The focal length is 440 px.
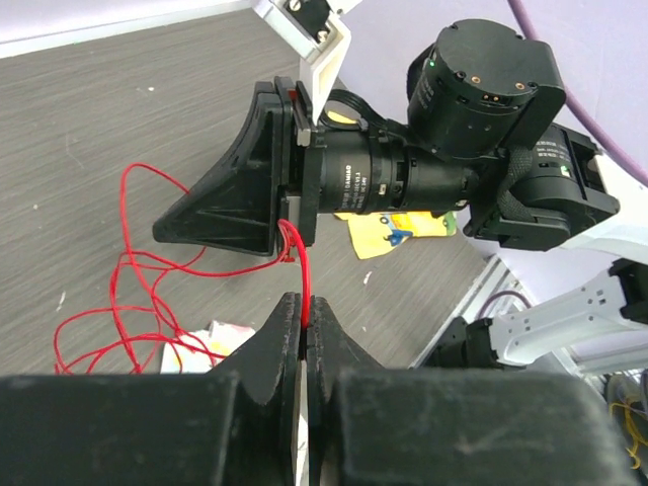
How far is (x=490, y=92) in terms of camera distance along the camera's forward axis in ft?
0.679

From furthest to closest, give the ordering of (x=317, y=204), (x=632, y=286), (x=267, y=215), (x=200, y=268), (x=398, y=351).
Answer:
(x=398, y=351) → (x=200, y=268) → (x=632, y=286) → (x=267, y=215) → (x=317, y=204)

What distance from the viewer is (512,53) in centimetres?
22.1

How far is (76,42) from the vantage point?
0.637m

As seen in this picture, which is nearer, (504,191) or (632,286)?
(504,191)

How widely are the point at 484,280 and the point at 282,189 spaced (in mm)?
723

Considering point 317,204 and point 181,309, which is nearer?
point 317,204

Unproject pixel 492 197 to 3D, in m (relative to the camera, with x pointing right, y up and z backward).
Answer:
(0.104, 0.028, -0.275)

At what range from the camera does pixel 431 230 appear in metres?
0.854

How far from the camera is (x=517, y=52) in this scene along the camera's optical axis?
0.728 ft

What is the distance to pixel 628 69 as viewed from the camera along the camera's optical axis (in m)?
0.660

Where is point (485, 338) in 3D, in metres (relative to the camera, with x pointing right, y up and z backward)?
(0.230, -0.137, -0.629)

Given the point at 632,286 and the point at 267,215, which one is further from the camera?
the point at 632,286

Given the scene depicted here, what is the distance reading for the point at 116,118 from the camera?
24.40 inches

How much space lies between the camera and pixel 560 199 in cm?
27.1

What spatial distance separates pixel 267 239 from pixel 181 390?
26.0 centimetres

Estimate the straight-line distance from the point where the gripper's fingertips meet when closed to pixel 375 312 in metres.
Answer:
0.583

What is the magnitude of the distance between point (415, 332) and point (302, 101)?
0.573 meters

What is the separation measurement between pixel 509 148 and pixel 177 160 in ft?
1.675

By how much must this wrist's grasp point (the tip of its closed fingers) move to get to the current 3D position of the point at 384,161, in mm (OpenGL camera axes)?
(44, 68, -117)

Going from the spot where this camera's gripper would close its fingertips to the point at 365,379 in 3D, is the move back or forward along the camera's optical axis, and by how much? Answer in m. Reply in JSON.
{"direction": "back", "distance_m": 0.116}

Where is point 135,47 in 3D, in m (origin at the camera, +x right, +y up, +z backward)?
(-0.303, 0.314, -0.689)

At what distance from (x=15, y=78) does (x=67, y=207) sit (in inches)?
7.87

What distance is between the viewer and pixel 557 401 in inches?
1.30

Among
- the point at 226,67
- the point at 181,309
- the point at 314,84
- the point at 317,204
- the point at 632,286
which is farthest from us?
the point at 226,67

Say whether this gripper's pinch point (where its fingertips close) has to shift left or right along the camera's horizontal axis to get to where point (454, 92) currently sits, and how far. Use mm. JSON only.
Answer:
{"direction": "right", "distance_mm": 71}

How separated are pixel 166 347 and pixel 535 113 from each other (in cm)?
45.4
